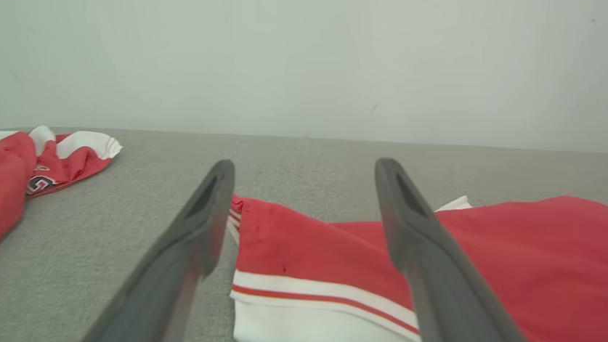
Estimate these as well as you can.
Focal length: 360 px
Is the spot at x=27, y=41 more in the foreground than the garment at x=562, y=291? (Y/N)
N.
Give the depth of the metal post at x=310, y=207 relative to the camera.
This photo doesn't show any metal post.
